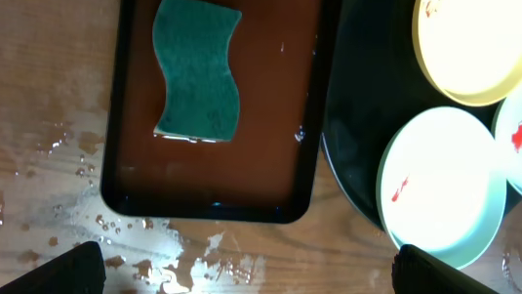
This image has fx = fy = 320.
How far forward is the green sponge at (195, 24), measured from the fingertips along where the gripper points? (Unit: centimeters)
It's 21.9 cm.

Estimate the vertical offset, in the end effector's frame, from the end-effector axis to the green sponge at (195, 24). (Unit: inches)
You'd move 1.9 in up.

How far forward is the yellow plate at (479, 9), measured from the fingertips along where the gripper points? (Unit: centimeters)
It's 33.7 cm.

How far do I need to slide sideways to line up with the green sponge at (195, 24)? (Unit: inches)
Something like 1.8 in to the left.

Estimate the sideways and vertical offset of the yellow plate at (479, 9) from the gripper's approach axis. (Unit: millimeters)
It's 273 mm to the right and 56 mm up in the gripper's frame.

